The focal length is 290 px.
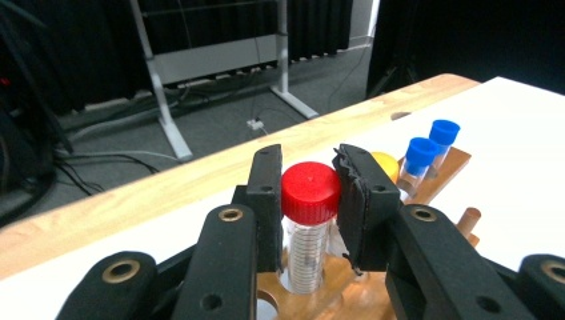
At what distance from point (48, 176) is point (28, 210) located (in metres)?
0.169

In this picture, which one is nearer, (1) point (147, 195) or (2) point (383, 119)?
(1) point (147, 195)

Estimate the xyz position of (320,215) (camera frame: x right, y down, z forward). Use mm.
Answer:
(12, 17, 89)

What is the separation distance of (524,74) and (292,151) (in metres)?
0.986

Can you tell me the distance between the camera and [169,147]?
147.3cm

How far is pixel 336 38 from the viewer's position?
7.906 ft

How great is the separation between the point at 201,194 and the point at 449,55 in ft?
4.172

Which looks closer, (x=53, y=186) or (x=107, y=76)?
(x=53, y=186)

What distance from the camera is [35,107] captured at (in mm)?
1176

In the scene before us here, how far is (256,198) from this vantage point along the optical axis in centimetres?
7.5

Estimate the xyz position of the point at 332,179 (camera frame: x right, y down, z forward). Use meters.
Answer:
(0.017, 0.006, 0.094)

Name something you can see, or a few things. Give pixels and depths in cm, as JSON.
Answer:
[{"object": "red-capped tube", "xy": [309, 194], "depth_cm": 8.8}]

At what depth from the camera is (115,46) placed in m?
1.688

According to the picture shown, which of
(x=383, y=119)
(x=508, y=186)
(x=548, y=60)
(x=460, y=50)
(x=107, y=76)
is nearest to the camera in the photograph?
(x=508, y=186)

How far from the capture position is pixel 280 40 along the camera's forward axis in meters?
1.652

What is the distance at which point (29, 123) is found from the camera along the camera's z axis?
1.192 m

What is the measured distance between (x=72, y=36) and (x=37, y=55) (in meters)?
0.194

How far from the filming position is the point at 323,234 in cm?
9.6
